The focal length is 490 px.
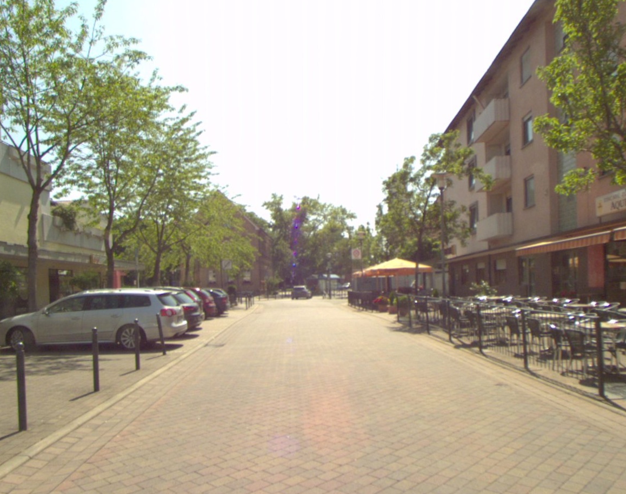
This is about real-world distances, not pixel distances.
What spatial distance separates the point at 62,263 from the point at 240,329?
12576mm

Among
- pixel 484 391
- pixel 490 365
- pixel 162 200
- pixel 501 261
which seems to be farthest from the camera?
pixel 501 261

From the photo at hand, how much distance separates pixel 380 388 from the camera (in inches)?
296

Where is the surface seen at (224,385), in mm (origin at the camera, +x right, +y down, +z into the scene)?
(-1461, 2296, 7886)

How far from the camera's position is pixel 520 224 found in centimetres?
2404

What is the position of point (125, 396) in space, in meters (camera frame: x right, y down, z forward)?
(-2.80, 2.23, 7.04)

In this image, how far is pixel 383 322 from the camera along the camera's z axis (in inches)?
764

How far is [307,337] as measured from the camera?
14414mm

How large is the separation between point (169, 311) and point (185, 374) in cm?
292

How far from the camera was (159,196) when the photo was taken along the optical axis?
22.4m

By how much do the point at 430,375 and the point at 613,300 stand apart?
10.4 m

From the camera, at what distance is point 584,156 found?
6.73 metres

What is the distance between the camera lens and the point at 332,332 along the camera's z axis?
1569cm

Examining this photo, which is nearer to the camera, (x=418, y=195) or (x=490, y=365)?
(x=490, y=365)

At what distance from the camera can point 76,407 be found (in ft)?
20.7

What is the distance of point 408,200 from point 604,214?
6336 millimetres

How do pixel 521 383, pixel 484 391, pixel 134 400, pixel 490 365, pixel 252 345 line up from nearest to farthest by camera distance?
pixel 134 400, pixel 484 391, pixel 521 383, pixel 490 365, pixel 252 345

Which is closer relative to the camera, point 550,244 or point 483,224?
point 550,244

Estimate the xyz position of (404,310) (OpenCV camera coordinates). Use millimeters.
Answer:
(3705, 2677, 20158)

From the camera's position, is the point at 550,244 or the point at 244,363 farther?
the point at 550,244

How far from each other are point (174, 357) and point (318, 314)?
14.9m

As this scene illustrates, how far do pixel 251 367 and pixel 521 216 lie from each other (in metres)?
18.3

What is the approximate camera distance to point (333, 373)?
29.1 ft
